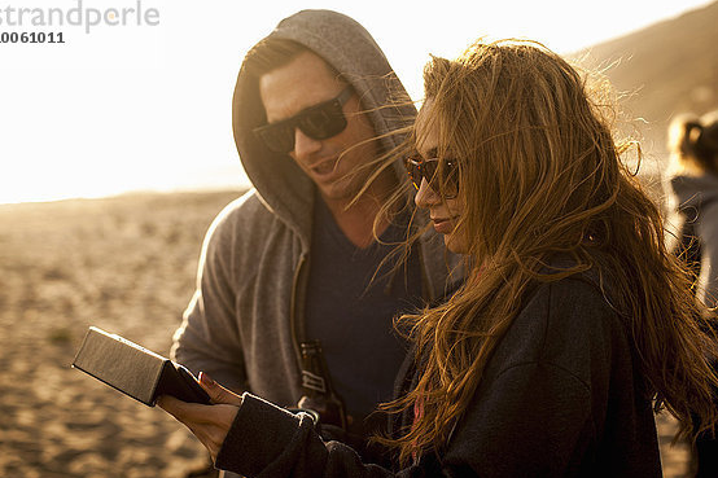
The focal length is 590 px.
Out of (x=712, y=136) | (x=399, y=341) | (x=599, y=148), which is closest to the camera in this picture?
(x=599, y=148)

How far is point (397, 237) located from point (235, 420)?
103 centimetres

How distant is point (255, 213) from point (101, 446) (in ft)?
10.0

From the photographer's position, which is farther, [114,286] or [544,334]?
[114,286]

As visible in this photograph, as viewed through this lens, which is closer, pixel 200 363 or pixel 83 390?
pixel 200 363

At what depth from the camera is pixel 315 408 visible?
2.02 metres

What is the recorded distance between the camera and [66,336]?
7048 millimetres

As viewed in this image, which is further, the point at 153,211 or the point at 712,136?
the point at 153,211

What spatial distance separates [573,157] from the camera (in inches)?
51.3

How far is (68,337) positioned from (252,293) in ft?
18.8

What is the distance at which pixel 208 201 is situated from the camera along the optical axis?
25412mm

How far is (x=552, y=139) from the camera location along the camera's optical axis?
1.29 m

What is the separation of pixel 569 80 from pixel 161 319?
774 cm

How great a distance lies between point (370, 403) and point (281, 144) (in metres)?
0.98

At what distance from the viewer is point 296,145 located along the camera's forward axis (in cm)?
211

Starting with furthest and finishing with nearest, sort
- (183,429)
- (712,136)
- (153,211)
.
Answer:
(153,211) → (183,429) → (712,136)

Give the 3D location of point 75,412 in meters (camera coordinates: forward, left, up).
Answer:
(5.04, 2.40, -1.47)

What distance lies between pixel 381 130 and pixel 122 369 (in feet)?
3.92

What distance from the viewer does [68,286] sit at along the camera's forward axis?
9.70m

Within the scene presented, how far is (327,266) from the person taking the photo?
2217 mm

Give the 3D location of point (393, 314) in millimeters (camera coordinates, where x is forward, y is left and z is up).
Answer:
(2082, -120, -263)

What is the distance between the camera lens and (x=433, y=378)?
52.9 inches

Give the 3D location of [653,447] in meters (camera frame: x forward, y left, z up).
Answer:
(1.27, -0.63, -0.44)
